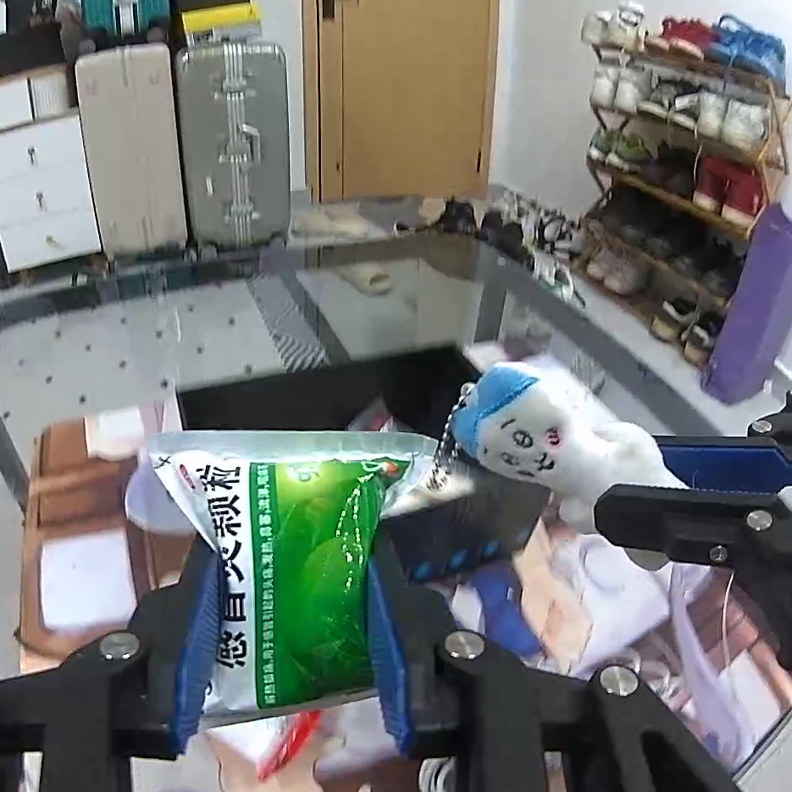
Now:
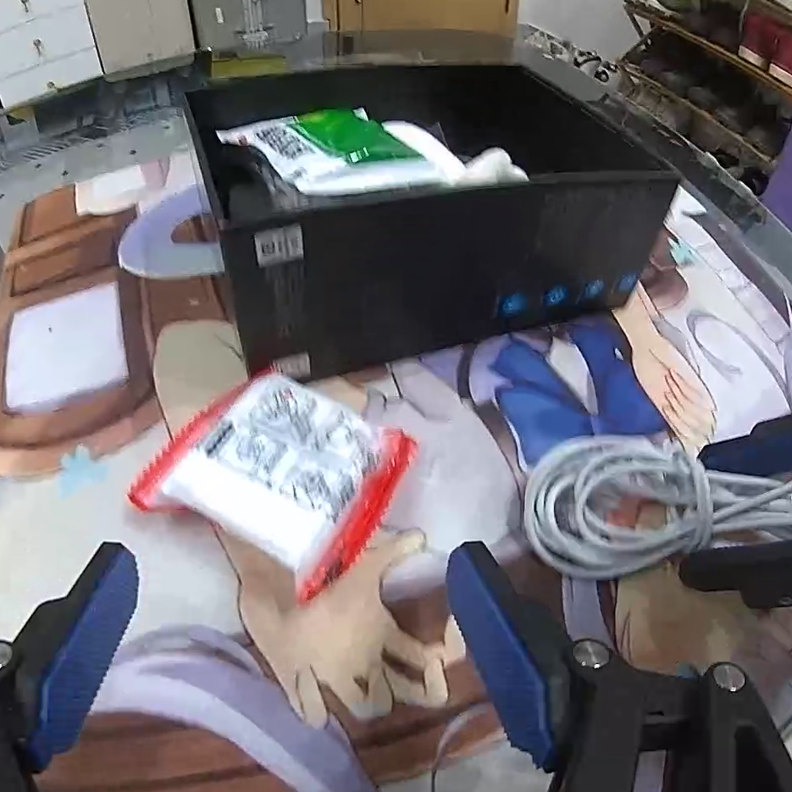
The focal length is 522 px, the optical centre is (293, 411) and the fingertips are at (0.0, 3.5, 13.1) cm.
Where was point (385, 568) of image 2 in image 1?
[317, 759]
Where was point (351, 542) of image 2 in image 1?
[293, 744]
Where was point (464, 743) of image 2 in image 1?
out of view
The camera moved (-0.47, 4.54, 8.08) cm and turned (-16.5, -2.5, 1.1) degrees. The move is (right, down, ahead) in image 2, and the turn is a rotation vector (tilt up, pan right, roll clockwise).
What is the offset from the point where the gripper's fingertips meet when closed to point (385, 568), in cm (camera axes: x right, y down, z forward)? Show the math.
In image 1: (317, 759)
Lens distortion: large, but it mostly cancels out here
Corrected for the turn = (317, 759) rotated by (16.5, 2.5, -1.1) degrees = (340, 573)
Shift in x = 340 - 385 = -45 px
Pixels from centre = 340 - 293 = 47 px
Depth = (focal length * move right - pixels from centre * move ahead) / shift = (522 * (-0.47) - 47 * 8.08) / (-45) = (-245.34 - 379.76) / (-45) = -625.1 / (-45) = 13.9 cm
Right of the camera ~ 2.6 cm
Down from the camera ~ 4.4 cm
From the fingertips = (right, down, depth) - fingertips = (2.6, 4.4, 13.9) - (0.0, 3.5, 13.1) = (2.6, 0.9, 0.8) cm
Would closing now pinch that exact spot? maybe
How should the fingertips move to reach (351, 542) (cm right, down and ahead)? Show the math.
In image 1: (293, 744)
Lens distortion: large, but it mostly cancels out here
Corrected for the turn = (293, 744) rotated by (16.5, 2.5, -1.1) degrees = (319, 561)
Shift in x = 319 - 351 = -32 px
Pixels from centre = 319 - 293 = 26 px
Depth = (focal length * move right - pixels from centre * move ahead) / shift = (522 * (-0.47) - 26 * 8.08) / (-32) = (-245.34 - 210.08) / (-32) = -455.42 / (-32) = 14.2 cm
Right of the camera = (x - centre x) * depth / focal length = (351 - 293) * 14.2 / 522 = 1.6 cm
Down from the camera = (y - centre y) * depth / focal length = (542 - 411) * 14.2 / 522 = 3.6 cm
From the fingertips = (right, down, depth) - fingertips = (1.6, 3.6, 14.2) - (0.0, 3.5, 13.1) = (1.6, 0.1, 1.1) cm
Would closing now pinch that exact spot? maybe
